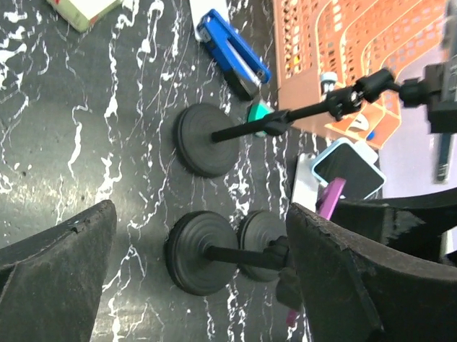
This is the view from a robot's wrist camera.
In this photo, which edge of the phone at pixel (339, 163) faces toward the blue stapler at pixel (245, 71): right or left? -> left
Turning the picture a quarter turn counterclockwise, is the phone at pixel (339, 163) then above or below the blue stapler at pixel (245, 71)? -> above
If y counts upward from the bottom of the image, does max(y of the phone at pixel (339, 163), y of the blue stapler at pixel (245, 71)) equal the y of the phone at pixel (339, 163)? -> no
